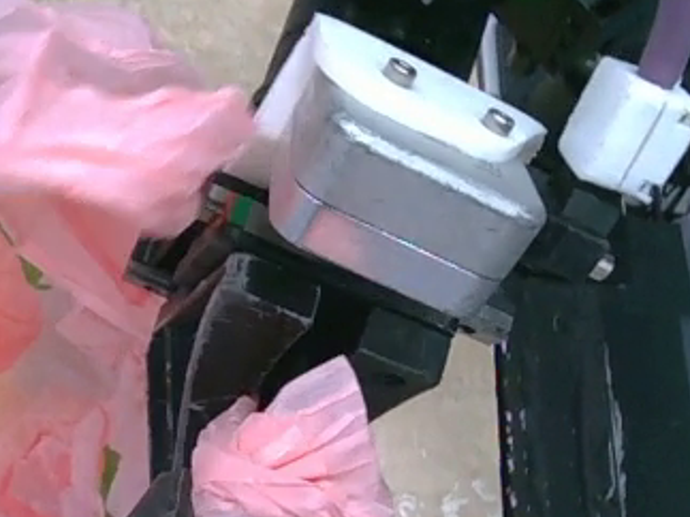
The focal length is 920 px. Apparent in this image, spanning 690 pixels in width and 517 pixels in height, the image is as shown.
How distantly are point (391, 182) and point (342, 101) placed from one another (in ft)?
0.050

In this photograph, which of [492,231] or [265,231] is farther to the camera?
[265,231]

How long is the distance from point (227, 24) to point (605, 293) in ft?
0.930

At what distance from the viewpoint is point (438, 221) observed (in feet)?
0.504

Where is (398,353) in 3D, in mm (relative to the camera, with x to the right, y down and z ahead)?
(11, 21, 207)

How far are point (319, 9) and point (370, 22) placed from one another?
0.058ft

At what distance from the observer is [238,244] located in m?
0.203

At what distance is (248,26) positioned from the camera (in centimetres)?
59.1

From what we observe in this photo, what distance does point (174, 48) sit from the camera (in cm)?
56.5

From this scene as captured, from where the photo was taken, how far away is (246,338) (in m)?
0.206

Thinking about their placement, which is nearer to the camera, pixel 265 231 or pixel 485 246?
pixel 485 246

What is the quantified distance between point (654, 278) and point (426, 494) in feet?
0.676

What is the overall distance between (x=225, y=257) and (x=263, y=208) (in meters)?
0.015

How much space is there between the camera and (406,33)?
239mm

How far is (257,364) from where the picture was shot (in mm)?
211

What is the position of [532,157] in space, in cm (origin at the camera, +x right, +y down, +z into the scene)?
(3.2, -1.7, 16.8)

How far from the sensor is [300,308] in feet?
0.652

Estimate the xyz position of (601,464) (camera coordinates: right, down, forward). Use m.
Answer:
(0.137, 0.112, 0.503)

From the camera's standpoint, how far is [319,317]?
0.210 m
